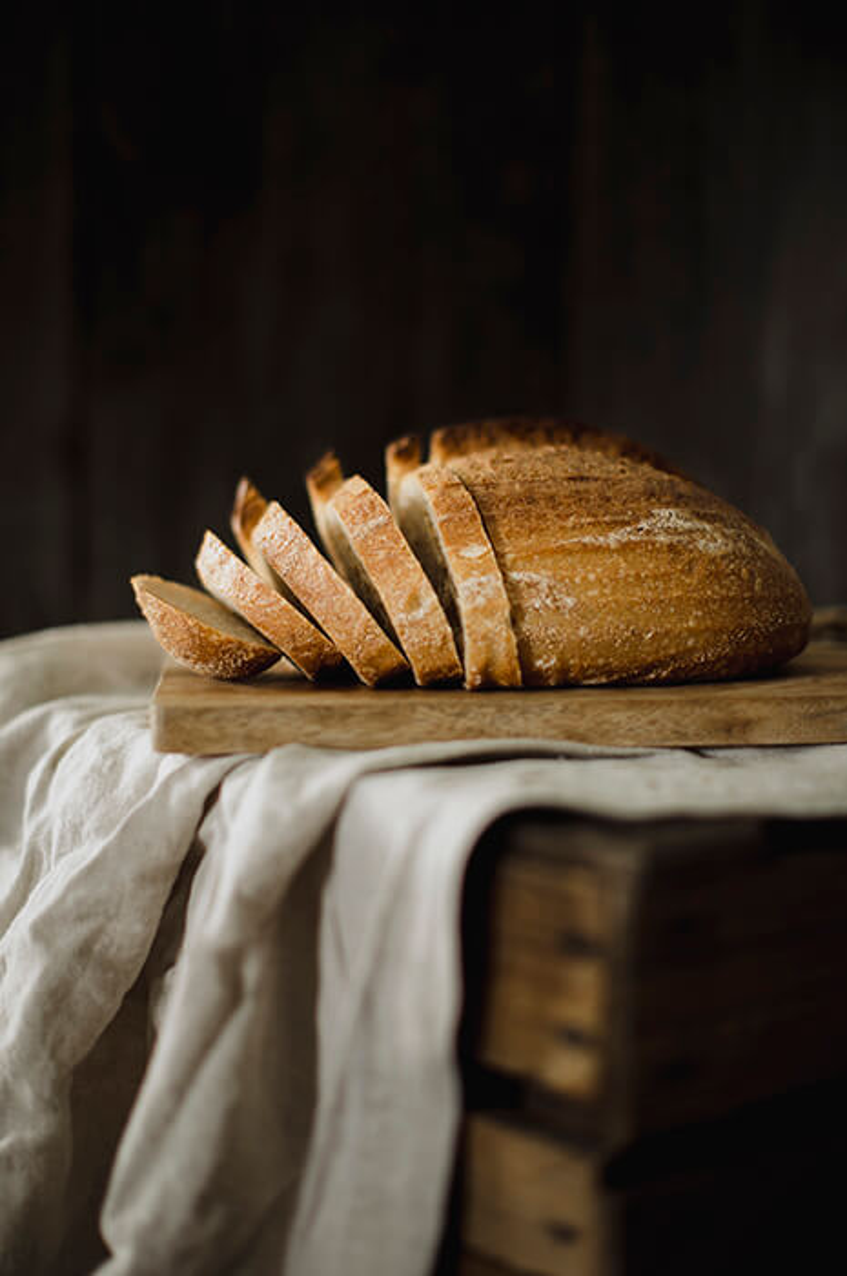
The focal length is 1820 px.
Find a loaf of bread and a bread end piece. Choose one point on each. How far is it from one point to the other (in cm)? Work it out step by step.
Loaf of bread: at (494, 571), depth ≈ 74.2 cm
Bread end piece: at (201, 629), depth ≈ 78.0 cm
Difference in the image plane ≈ 12.6 cm
Depth difference = 78.0 - 74.2 = 3.8 cm
Straight-line distance = √(difference in the image plane² + depth difference²) = √(12.6² + 3.8²) = 13.2 cm
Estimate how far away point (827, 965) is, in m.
0.63
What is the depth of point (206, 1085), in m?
0.65
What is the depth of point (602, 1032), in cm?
58.7
